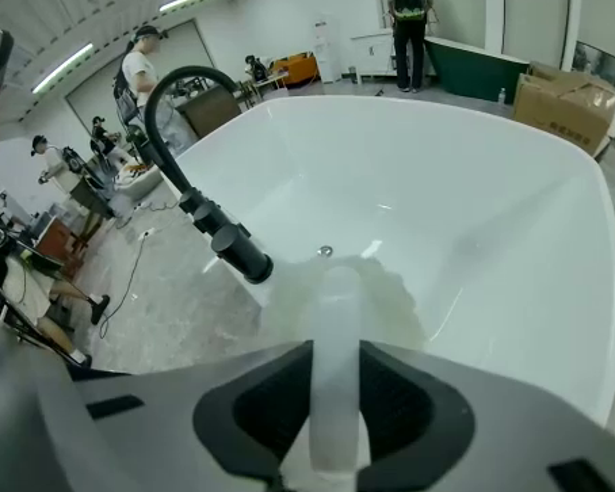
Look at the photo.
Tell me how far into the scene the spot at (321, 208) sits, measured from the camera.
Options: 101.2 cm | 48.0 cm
101.2 cm

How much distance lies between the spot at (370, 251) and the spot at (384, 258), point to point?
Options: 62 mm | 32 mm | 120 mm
62 mm

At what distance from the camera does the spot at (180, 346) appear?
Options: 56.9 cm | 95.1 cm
95.1 cm

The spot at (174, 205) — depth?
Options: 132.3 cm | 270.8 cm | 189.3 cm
189.3 cm

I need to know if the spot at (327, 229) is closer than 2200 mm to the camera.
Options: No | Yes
Yes

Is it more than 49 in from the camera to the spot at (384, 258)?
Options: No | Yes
No

